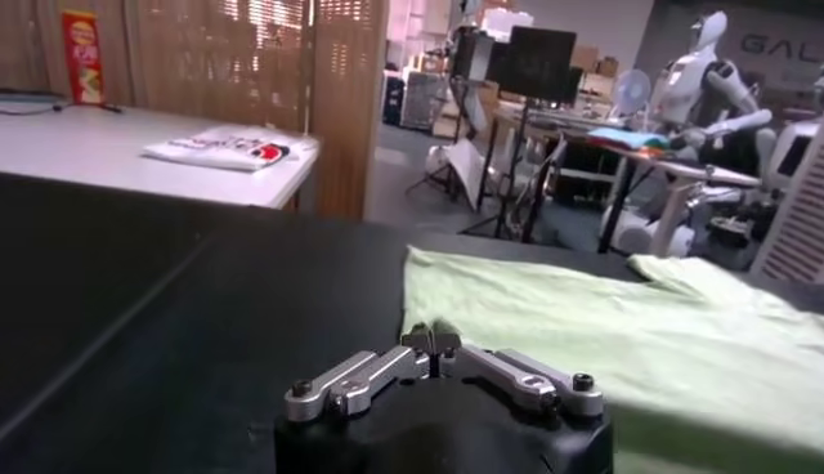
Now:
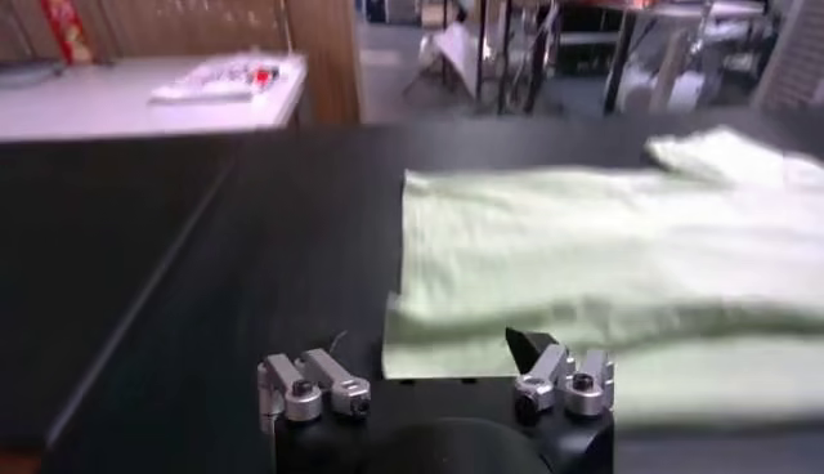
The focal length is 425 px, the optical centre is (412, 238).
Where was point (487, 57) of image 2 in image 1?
[491, 174]
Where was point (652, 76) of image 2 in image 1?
[649, 223]
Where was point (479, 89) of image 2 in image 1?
[480, 202]
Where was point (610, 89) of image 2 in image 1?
[607, 228]
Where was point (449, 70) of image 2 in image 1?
[454, 179]
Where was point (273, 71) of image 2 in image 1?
[283, 150]
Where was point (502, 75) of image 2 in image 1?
[506, 194]
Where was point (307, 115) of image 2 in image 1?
[309, 199]
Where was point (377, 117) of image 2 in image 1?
[380, 213]
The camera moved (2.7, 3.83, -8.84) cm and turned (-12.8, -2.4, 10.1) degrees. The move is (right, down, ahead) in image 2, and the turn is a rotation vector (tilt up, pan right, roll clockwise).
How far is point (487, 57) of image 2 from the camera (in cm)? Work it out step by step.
In image 1: (491, 174)
Lens distortion: small
With the camera's turn undone = (491, 174) rotated by (12.8, 2.4, -10.1) degrees = (493, 55)
Shift in x = 493 - 487 = 6 px, too small to triangulate
Depth ≈ 345.9 cm
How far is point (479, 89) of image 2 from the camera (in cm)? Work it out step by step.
In image 1: (480, 202)
Lens distortion: small
With the camera's turn undone = (480, 202) rotated by (12.8, 2.4, -10.1) degrees = (486, 89)
Shift in x = 486 - 479 = 7 px, too small to triangulate
Depth ≈ 330.3 cm
